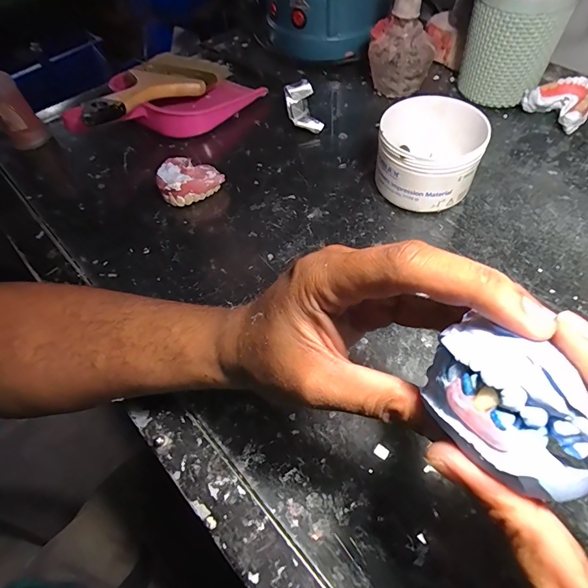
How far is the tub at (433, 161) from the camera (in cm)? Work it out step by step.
Opposite edges: (433, 95), (433, 212)
Actual size ≈ 10.8 cm
Apparent size = 212 − 95 = 117 px
Focal length ≈ 380 px
Distance = focal length × actual size / apparent size = 380 × 10.8 / 117 = 35.1 cm
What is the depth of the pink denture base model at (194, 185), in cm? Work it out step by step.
Opposite edges: (155, 182), (224, 182)
Actual size ≈ 6.9 cm
Apparent size = 224 − 155 = 69 px
Distance = focal length × actual size / apparent size = 380 × 6.9 / 69 = 38.0 cm
